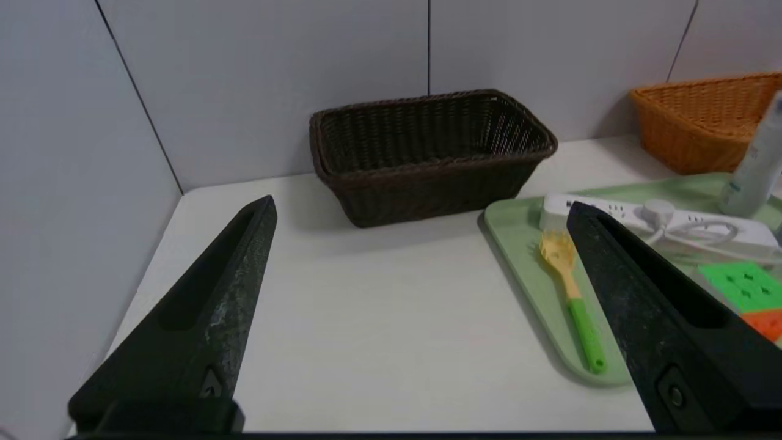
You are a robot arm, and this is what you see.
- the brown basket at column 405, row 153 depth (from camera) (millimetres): 613
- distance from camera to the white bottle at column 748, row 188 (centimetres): 47
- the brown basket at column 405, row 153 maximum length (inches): 11
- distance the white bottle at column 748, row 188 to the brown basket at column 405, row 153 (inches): 17
